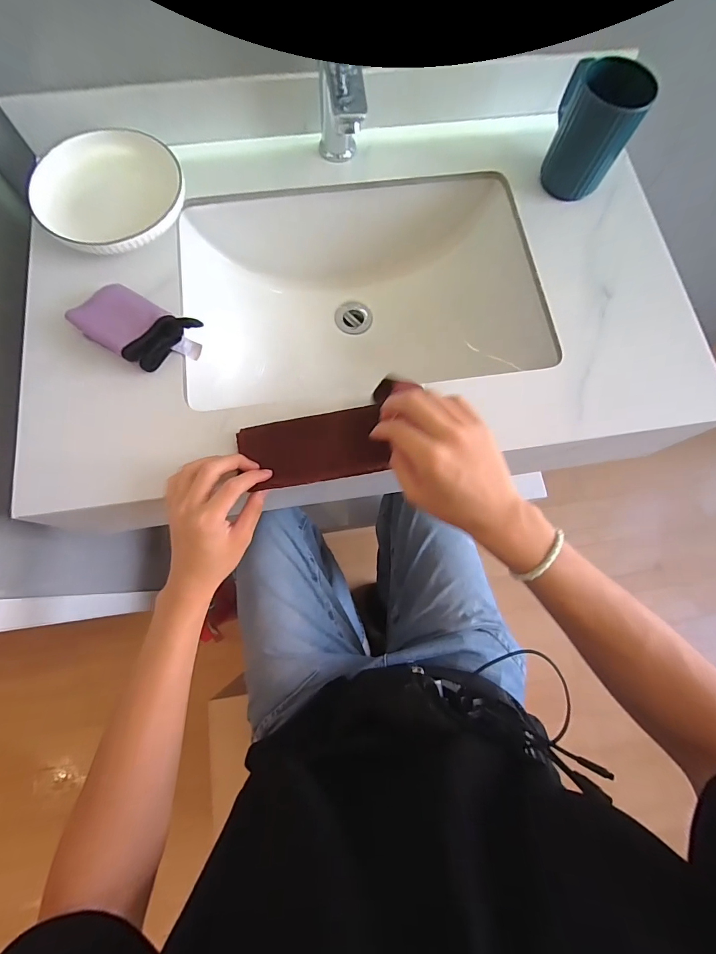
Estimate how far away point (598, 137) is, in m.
0.434
